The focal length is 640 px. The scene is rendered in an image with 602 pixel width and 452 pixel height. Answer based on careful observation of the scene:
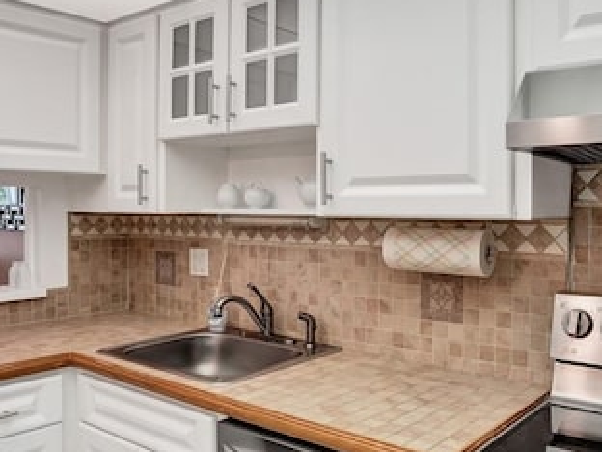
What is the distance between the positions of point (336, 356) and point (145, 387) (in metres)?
0.60

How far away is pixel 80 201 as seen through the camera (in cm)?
273

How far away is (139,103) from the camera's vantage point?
242 centimetres

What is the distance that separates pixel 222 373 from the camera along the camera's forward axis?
243 cm

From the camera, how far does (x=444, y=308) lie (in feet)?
6.25

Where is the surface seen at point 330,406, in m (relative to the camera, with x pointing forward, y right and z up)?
(1.58, 0.08, -0.44)

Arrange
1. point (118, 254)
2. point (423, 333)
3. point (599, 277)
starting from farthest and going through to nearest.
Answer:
point (118, 254) → point (423, 333) → point (599, 277)

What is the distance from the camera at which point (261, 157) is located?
246cm

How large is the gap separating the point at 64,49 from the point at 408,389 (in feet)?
5.79

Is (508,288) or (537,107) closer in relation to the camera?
(537,107)

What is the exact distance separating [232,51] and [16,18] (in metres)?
0.82

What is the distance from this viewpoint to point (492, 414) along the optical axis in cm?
151

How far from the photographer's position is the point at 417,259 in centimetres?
180

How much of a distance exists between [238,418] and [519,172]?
915 millimetres

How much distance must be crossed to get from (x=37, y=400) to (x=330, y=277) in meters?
1.02

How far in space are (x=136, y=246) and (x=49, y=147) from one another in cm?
72

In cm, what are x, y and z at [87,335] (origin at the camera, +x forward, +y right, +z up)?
(246, -79, -40)

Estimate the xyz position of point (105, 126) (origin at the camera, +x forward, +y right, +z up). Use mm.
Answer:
(2555, -767, 395)

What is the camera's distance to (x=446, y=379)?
1790mm

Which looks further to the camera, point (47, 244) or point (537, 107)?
point (47, 244)

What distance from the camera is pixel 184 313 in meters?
2.75

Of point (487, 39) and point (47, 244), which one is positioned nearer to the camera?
point (487, 39)

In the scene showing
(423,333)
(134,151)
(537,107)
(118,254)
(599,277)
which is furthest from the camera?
(118,254)
